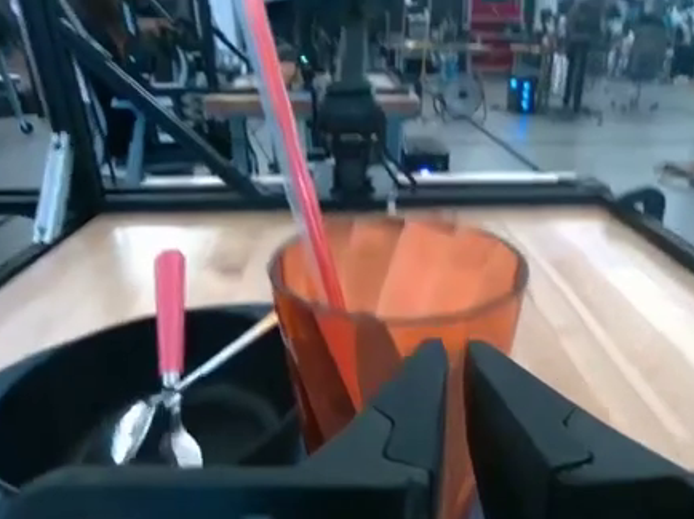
Compared with the jaws, is the pink-handled spoon at (168, 320) on the left or the right? left
With 440 millimeters more along my pointing direction, would I still be short of the pink-handled spoon at (168, 320)? (Y/N) N.
